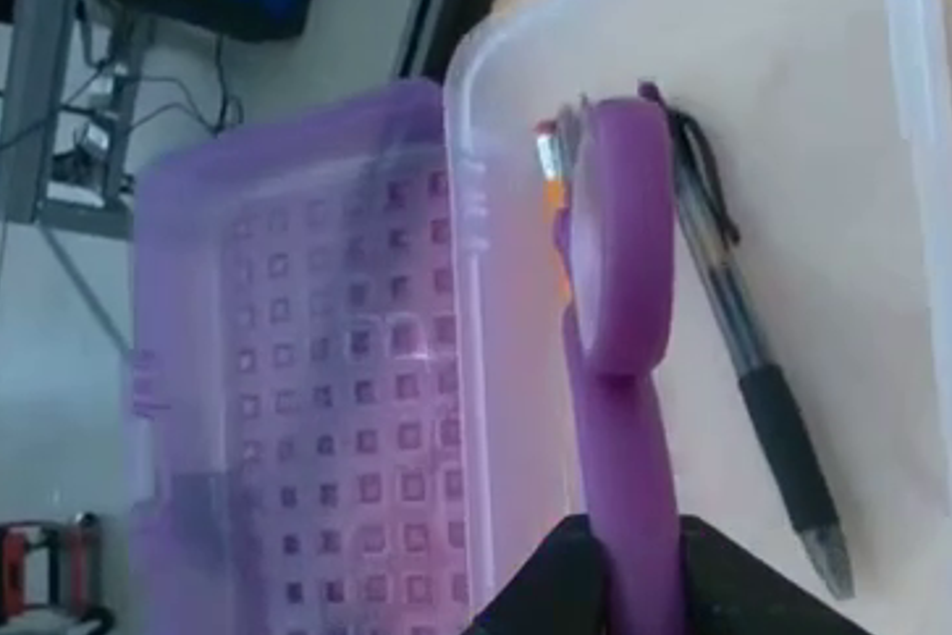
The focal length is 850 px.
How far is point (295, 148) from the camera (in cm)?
29.1
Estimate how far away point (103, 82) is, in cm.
229.5
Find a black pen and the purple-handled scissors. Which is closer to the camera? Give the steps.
Black pen: at (701, 208), depth ≈ 21.2 cm
Purple-handled scissors: at (609, 150), depth ≈ 8.8 cm
Compare the depths: 8.8 < 21.2
Answer: purple-handled scissors
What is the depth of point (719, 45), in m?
0.216
